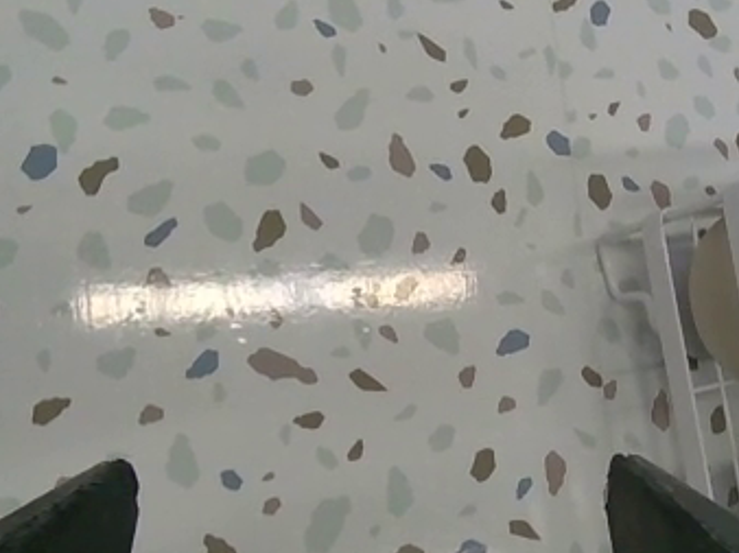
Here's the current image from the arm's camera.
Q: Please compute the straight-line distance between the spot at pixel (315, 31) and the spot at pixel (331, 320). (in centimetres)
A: 13.4
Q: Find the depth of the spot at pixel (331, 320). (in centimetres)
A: 38.2
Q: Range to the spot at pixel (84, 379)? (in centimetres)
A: 34.4
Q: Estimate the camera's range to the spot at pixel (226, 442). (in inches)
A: 14.1
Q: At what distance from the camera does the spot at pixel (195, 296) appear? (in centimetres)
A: 36.4
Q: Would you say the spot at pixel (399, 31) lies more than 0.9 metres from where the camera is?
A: no
